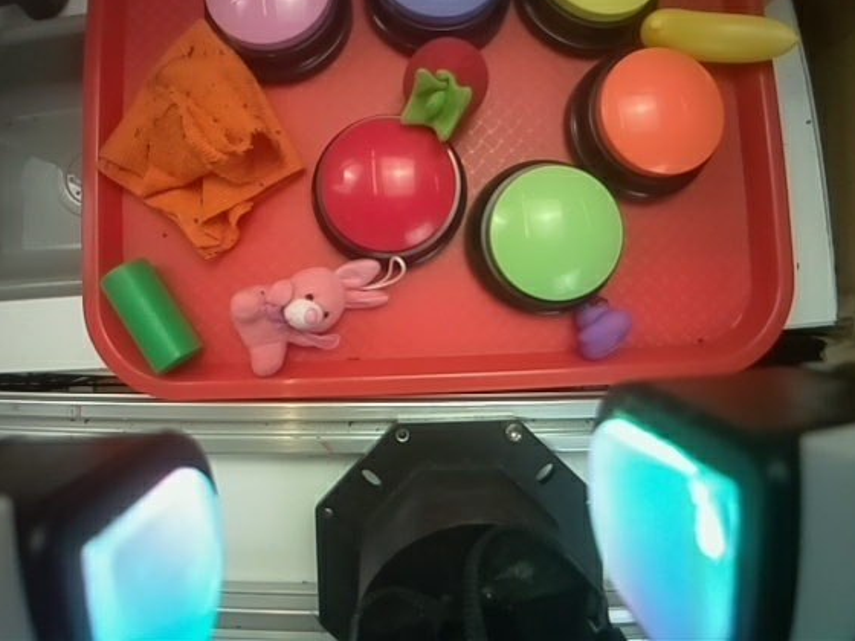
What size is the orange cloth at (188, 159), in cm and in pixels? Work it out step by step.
Physical size: about 9.0 cm
Endpoints: (147, 205), (257, 84)
Size in the image = sqrt((257 - 147)^2 + (205 - 84)^2) = 164 px
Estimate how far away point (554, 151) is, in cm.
29.5
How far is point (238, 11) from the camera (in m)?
0.263
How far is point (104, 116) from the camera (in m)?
0.281
